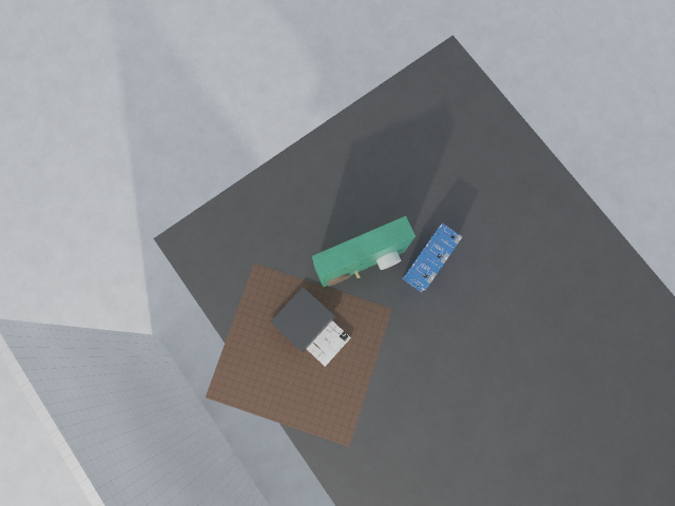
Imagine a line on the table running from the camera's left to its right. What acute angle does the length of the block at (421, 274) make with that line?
54 degrees.
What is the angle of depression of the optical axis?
79 degrees.
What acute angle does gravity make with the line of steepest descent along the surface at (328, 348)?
90 degrees.
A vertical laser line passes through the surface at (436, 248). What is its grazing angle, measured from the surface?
90 degrees.
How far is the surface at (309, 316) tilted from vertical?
78 degrees.
